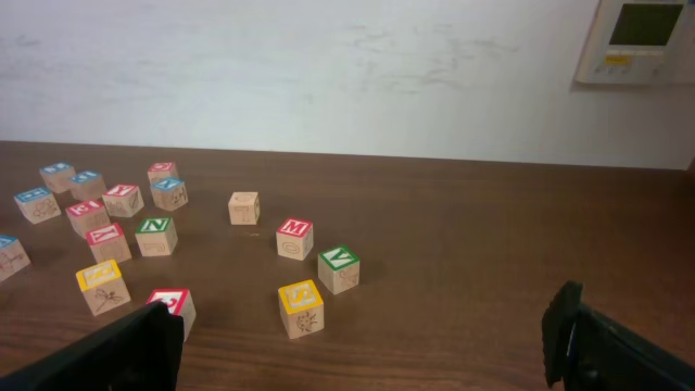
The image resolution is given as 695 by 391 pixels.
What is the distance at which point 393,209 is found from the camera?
1.549 feet

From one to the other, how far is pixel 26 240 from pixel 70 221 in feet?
0.15

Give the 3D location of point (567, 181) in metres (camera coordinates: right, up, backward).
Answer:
(0.355, 0.020, -0.558)

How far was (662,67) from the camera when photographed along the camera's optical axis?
51.7 cm

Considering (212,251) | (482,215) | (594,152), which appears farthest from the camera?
(594,152)

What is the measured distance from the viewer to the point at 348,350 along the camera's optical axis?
282 millimetres

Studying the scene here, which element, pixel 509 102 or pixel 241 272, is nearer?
pixel 241 272

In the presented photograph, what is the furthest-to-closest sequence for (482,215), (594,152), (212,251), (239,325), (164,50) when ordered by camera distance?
(594,152)
(164,50)
(482,215)
(212,251)
(239,325)

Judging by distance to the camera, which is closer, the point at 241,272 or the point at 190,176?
the point at 241,272

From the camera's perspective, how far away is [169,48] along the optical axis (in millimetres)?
554

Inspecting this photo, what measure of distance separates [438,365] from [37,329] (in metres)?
0.33

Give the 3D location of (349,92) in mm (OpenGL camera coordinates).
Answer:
(8, 166, -574)

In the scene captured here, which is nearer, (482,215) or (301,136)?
(482,215)

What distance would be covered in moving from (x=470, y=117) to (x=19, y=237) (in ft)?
2.08

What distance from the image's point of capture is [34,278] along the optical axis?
13.48 inches

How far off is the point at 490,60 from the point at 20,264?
0.64m

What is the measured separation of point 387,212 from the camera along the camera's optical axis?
466 millimetres

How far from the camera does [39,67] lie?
22.87 inches

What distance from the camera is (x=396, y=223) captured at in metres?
0.44

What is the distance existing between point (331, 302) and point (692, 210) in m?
0.53

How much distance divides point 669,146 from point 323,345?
67.0 cm

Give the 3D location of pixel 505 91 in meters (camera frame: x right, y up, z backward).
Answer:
(0.256, 0.164, -0.557)

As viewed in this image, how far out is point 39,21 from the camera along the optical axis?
1.787 ft
